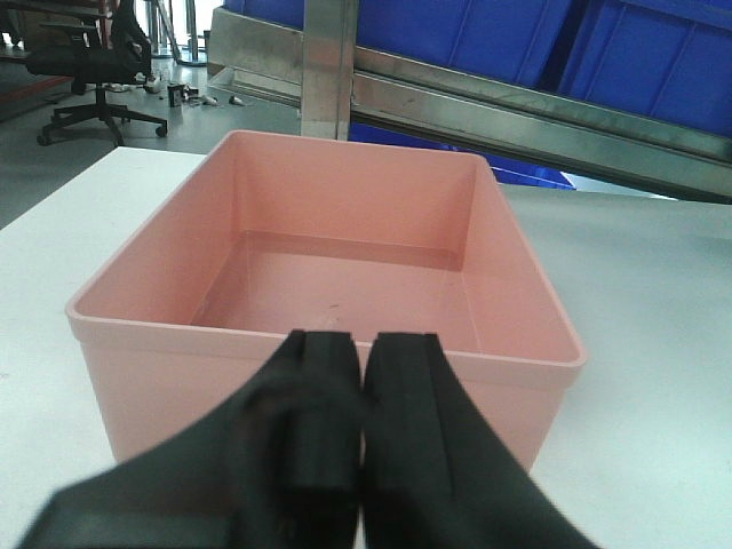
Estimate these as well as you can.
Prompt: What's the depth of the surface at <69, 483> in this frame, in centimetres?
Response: Around 30.1 cm.

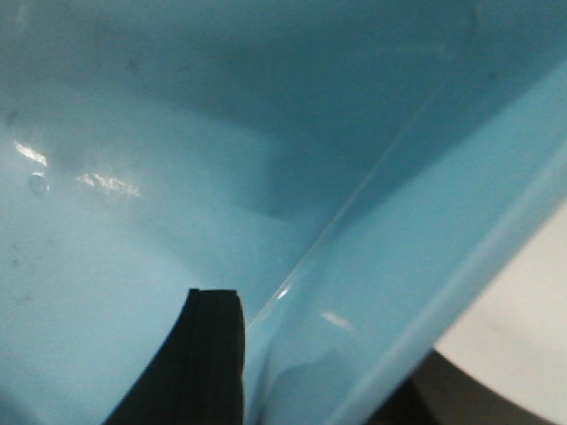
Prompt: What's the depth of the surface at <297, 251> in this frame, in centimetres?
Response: Around 14.8 cm.

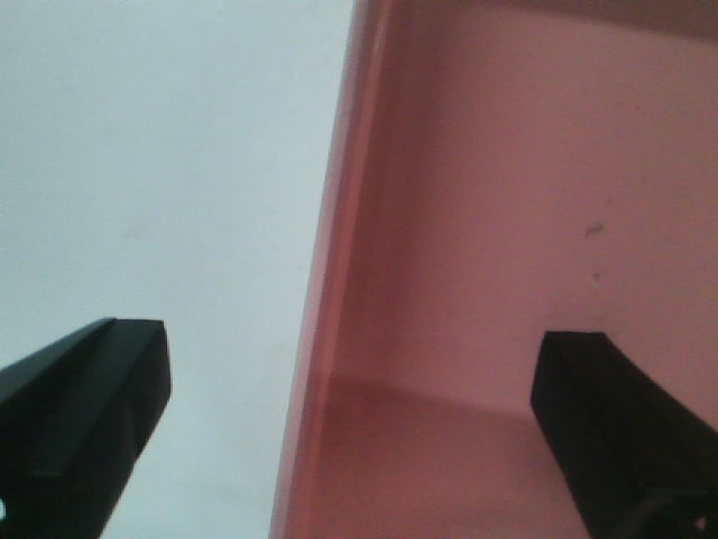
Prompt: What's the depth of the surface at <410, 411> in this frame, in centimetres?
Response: Around 24.8 cm.

